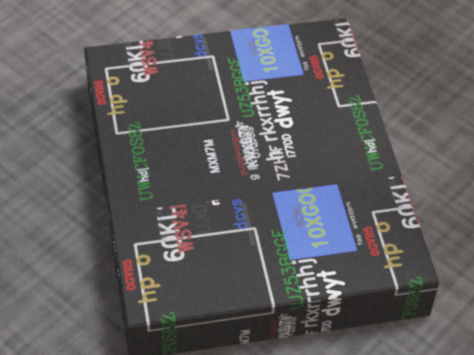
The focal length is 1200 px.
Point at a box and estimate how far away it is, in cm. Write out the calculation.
Position in the image: (252, 189)
Edges: (106, 204), (396, 161)
Apparent size = sqrt((396 - 106)**2 + (204 - 161)**2) = 293 px
Real size ~ 11.5 cm
Depth = focal length * real size / apparent size = 1200 * 11.5 / 293 = 47.1 cm
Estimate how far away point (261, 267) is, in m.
0.44
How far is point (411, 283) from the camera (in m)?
0.44
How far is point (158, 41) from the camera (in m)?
0.51
